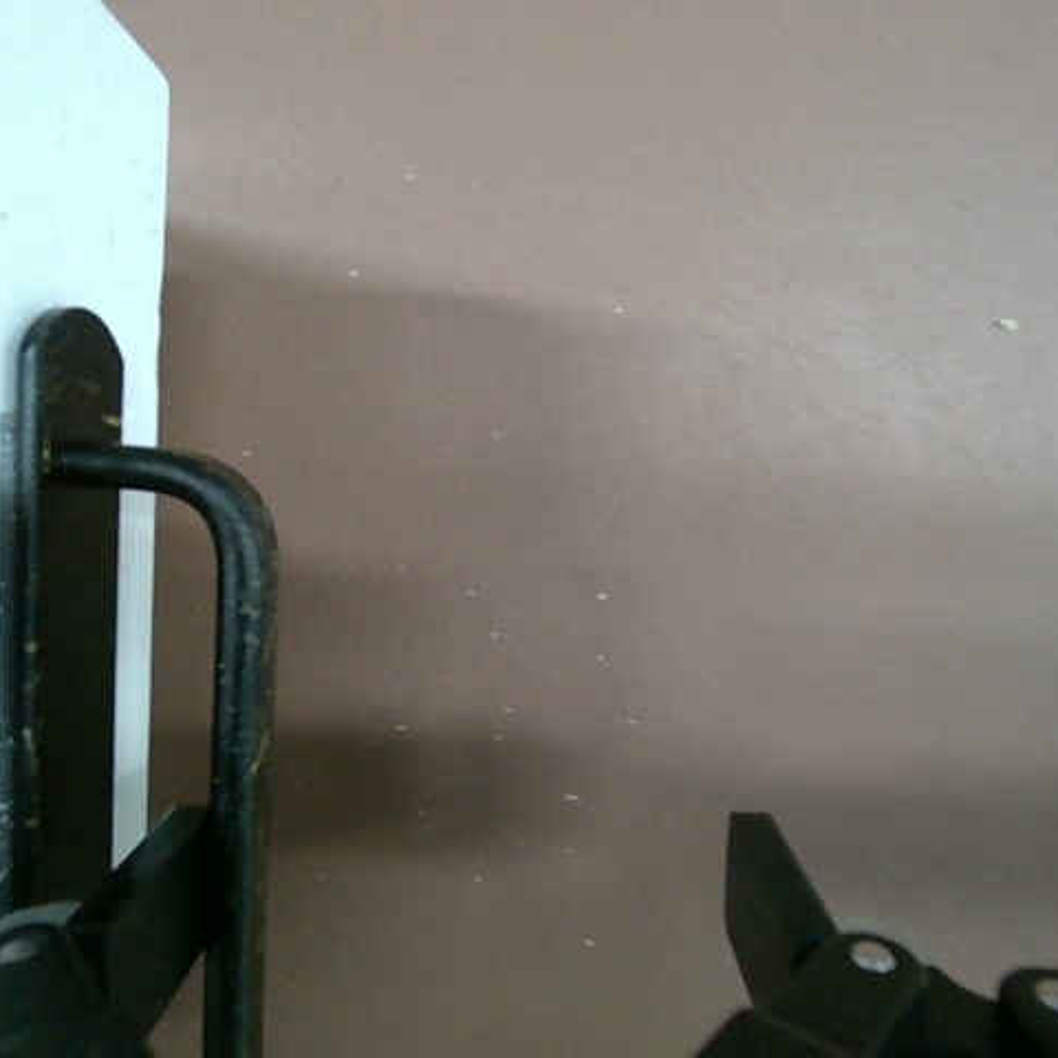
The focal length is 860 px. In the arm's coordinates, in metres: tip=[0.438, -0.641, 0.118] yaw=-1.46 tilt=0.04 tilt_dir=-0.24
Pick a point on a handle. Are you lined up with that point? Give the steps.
Handle: at (241, 706)
Spot straight below the gripper: (496, 702)
Error right in the picture ≈ -0.035 m
Error up in the picture ≈ 0.037 m
Picture right, in the arm's axes = (cos(yaw), sin(yaw)) = (cos(-1.46), sin(-1.46)) = (0.111, -0.994)
Picture up, in the arm's axes = (-sin(yaw), cos(yaw)) = (0.994, 0.111)
Move = error right × picture right + error up × picture up = -0.035 × (0.111, -0.994) + 0.037 × (0.994, 0.111) = (0.033, 0.039) m
Goal = tip + move = (0.438, -0.641) + (0.033, 0.039) = (0.471, -0.602) m
Distance to move = √(0.033² + 0.039²) = 0.051 m
Lined up (within 0.02 m)? 0.051 ≥ 0.02, so no
